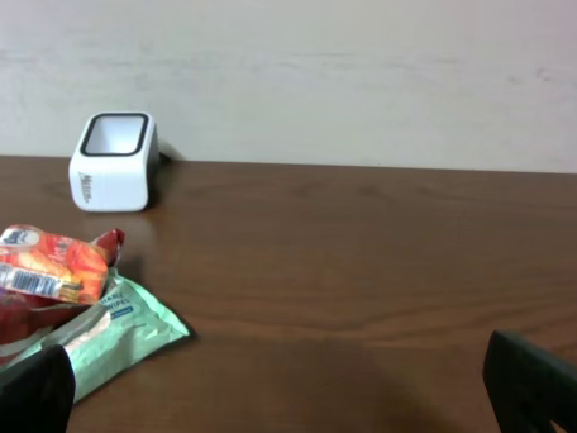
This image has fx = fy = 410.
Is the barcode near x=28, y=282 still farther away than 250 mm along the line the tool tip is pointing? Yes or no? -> No
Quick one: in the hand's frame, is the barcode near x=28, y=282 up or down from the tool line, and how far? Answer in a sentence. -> For the arm to point straight at the barcode near x=28, y=282, its up/down shift in the gripper's frame is 68 mm down.
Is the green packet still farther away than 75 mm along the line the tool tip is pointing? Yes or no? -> Yes
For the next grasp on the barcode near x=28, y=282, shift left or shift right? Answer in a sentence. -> With respect to the fingers, the barcode near x=28, y=282 is located on the left.
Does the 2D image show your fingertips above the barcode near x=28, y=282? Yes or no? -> No.
